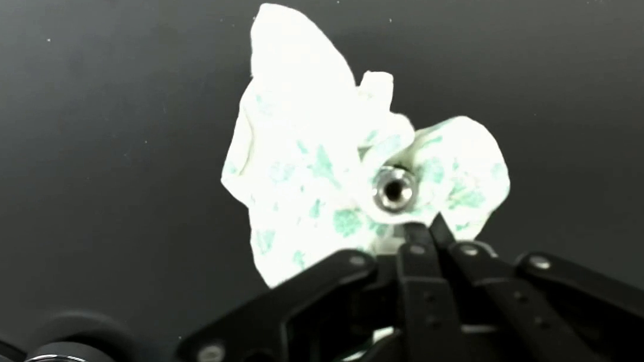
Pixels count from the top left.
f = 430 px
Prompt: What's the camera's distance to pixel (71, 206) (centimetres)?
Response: About 34.5 centimetres.

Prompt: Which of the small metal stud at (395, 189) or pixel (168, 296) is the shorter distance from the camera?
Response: The small metal stud at (395, 189).

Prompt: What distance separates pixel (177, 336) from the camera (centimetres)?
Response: About 39.7 centimetres.

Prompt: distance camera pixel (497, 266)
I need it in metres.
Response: About 0.118 metres.

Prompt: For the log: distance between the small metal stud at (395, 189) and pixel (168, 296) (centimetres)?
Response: About 29.0 centimetres.

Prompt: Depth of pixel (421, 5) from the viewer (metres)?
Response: About 0.304 metres.

